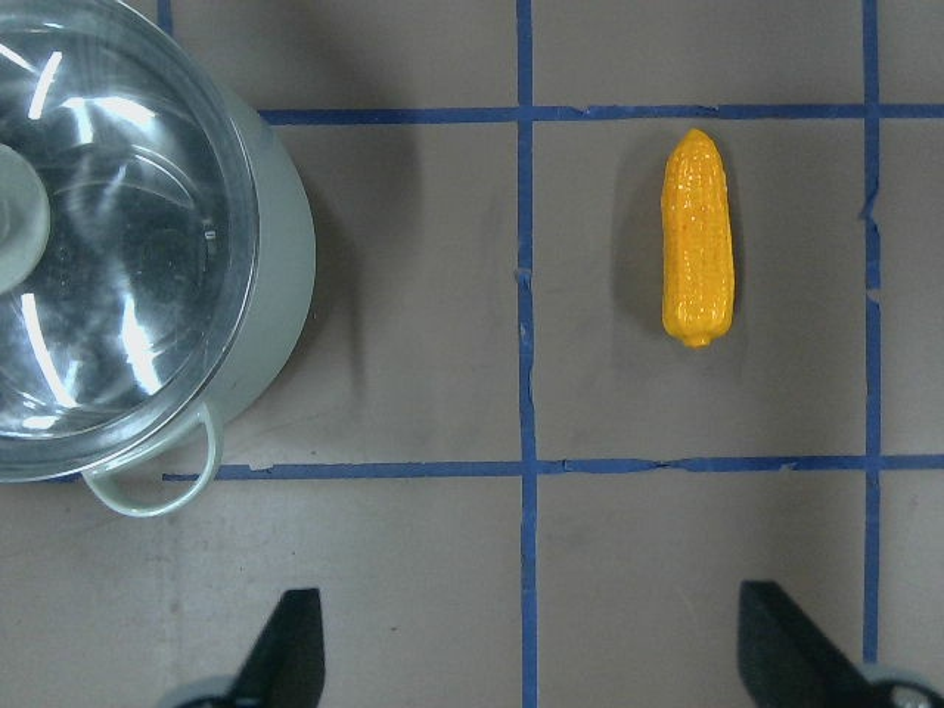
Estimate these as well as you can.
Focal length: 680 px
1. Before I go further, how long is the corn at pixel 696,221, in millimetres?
139 mm
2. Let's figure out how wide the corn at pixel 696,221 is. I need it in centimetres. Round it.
4 cm
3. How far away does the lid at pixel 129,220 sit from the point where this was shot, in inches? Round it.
16 in
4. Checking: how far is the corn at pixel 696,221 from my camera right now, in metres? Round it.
0.43 m
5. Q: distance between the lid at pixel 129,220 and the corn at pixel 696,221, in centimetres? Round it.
35 cm
